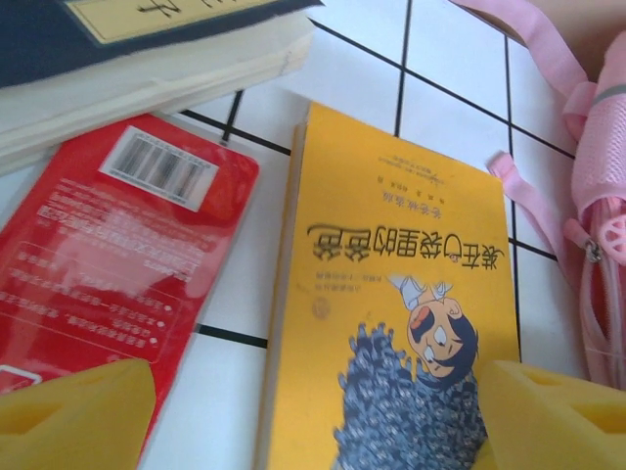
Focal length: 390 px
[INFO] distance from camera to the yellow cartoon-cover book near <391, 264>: 8 inches
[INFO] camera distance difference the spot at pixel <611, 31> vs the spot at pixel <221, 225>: 7 inches
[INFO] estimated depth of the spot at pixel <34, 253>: 6 inches
